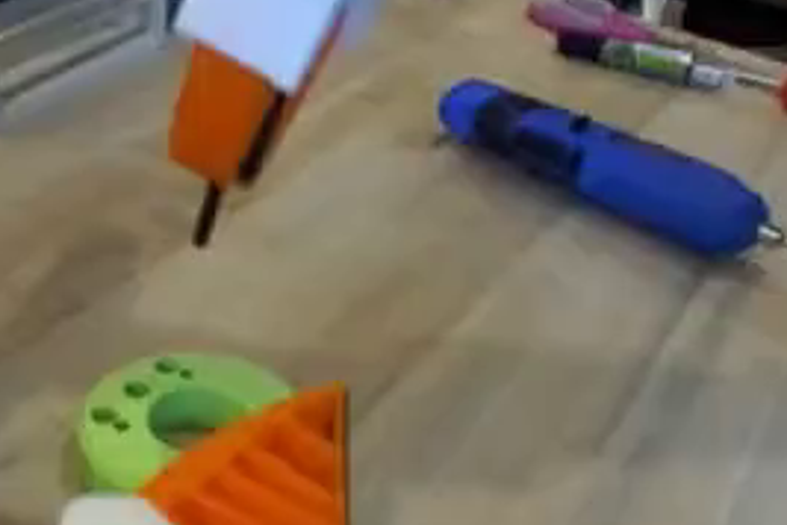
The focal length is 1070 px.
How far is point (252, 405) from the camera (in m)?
0.41
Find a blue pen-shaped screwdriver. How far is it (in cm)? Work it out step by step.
Pixel: (646, 181)
Endpoints: (606, 207), (637, 140)
Size in pixels = sqrt((637 - 606)**2 + (207 - 140)**2) = 74 px
True size ~ 4.1 cm
Distance from the camera = focal length * true size / size in pixels = 1070 * 4.1 / 74 = 59.3 cm
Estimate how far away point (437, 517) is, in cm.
40.8
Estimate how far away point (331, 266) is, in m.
0.54
